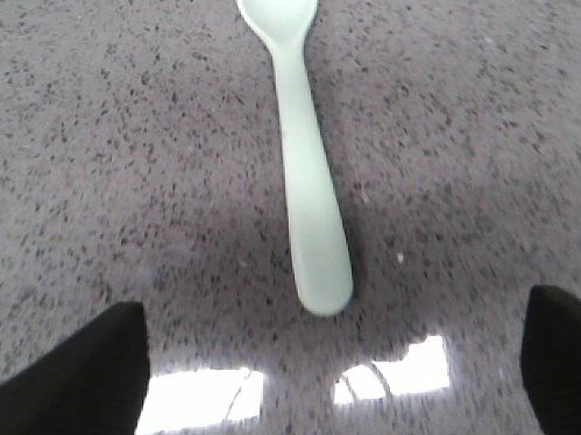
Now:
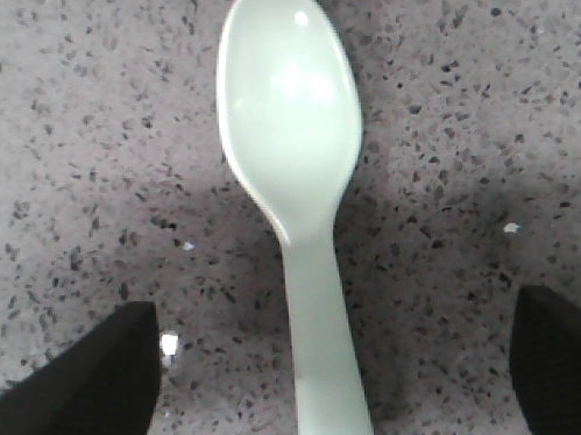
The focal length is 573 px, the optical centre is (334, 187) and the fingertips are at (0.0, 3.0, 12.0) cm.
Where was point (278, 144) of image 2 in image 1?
out of view
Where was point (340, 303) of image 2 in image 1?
[309, 93]
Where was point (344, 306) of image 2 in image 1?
[311, 97]
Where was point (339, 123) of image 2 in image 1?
out of view
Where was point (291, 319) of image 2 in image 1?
[279, 105]
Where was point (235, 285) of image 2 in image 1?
[243, 93]
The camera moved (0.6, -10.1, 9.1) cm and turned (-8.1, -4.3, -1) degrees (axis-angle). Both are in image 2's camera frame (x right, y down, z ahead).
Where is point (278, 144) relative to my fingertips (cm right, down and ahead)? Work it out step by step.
In image 1: out of view, so can't triangulate
Estimated depth: about 13.7 cm
Right of the camera = (x - centre x) * depth / focal length = (278 - 334) * 13.7 / 573 = -1.3 cm
Down from the camera = (y - centre y) * depth / focal length = (144 - 187) * 13.7 / 573 = -1.0 cm
Offset = (right, down, depth) - fingertips = (-1.3, -1.0, 13.7) - (0.0, 3.0, 12.0) = (-1.3, -4.0, 1.7) cm
Between the fingers? no
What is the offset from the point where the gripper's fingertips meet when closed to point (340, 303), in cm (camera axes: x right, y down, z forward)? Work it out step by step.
In image 1: (309, 93)
Lens distortion: small
Without the rotation = (309, 93) rotated by (8.1, 4.3, 1) degrees = (354, 7)
Parallax in y = 7 - 303 = -296 px
Pixels from centre = 7 - 187 = -180 px
Depth = (focal length * move down - pixels from centre * move ahead) / parallax = (573 * (-10.1) - (-180) * 9.1) / (-296) = (-5787.3 - (-1638)) / (-296) = -4149.3 / (-296) = 14.0 cm
Right of the camera = (x - centre x) * depth / focal length = (340 - 334) * 14.0 / 573 = 0.1 cm
Down from the camera = (y - centre y) * depth / focal length = (303 - 187) * 14.0 / 573 = 2.8 cm
Offset = (right, down, depth) - fingertips = (0.1, 2.8, 14.0) - (0.0, 3.0, 12.0) = (0.1, -0.2, 2.0) cm
Between the fingers? no
